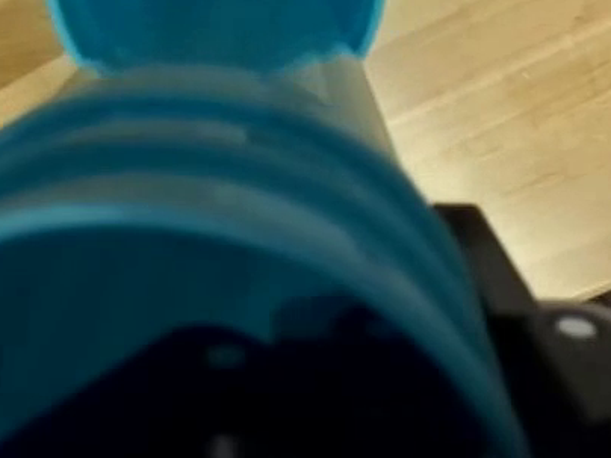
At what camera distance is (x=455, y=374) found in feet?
0.354

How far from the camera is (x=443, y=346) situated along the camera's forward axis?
0.354 ft

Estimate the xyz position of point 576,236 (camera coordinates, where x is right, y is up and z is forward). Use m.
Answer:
(0.099, -0.002, 0.416)

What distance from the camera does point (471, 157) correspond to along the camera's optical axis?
401mm

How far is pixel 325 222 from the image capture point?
0.107 meters

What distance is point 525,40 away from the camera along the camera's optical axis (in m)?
0.378

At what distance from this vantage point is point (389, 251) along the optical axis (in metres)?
0.114

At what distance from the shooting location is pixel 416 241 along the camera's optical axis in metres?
0.122

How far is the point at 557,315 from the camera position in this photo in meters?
0.135

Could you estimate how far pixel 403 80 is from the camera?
1.270 ft

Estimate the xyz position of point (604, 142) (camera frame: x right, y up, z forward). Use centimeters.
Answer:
(10.4, 3.1, 39.6)
